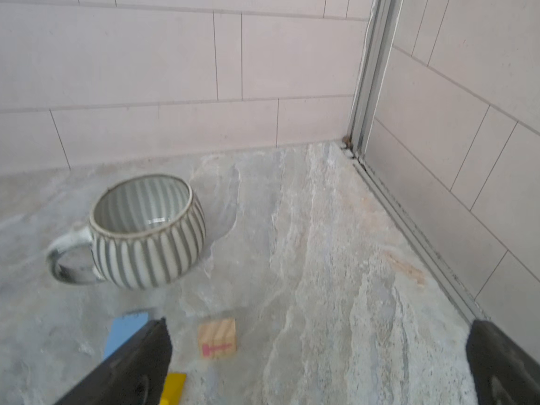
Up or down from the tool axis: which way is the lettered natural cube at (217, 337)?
Go down.
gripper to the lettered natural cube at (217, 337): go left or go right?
Left, as far as I can tell.
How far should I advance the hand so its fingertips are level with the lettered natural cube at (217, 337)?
About 110 mm.
